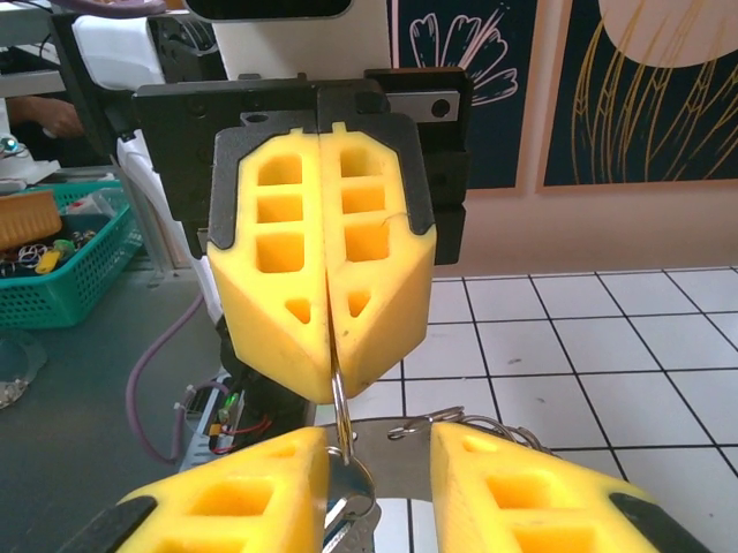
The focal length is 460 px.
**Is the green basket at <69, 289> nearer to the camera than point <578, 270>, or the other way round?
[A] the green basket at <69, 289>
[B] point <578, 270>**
A

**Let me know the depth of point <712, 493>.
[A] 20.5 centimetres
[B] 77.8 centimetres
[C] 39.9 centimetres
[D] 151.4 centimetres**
C

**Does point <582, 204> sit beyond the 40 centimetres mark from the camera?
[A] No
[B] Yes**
B

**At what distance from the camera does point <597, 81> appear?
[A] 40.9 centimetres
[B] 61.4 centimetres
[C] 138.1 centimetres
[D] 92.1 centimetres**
B

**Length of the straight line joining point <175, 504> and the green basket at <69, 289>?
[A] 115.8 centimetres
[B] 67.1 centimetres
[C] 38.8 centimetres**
B

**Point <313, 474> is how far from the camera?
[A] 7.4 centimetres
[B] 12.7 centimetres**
A

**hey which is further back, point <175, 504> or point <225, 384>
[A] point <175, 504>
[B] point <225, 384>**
B

